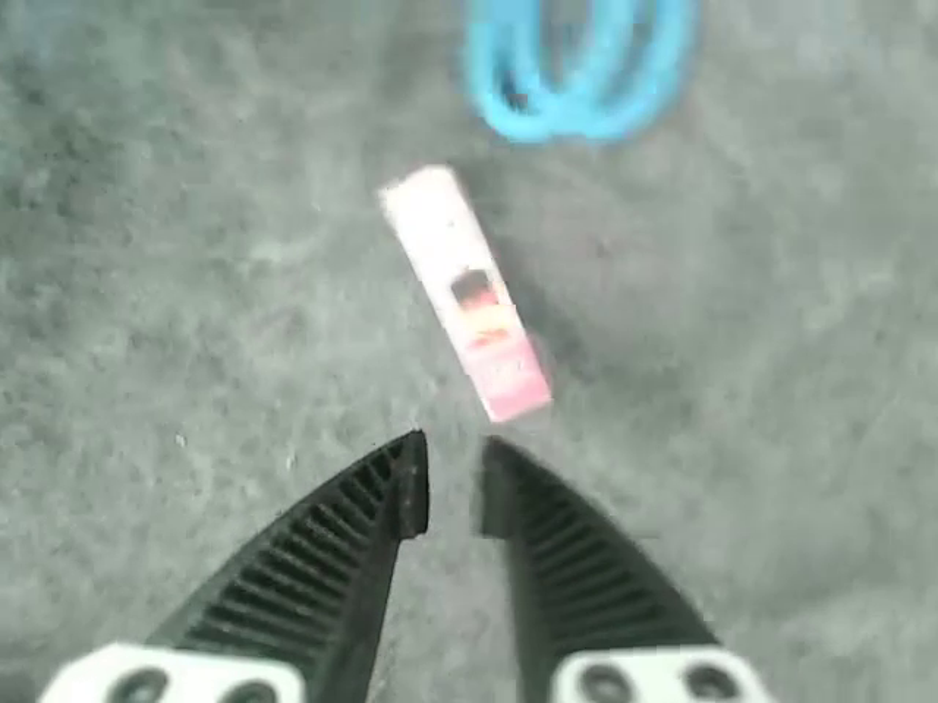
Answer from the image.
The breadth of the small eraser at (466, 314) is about 1.8 centimeters.
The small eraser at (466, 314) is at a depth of 15.7 centimeters.
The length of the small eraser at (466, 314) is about 6.6 centimeters.
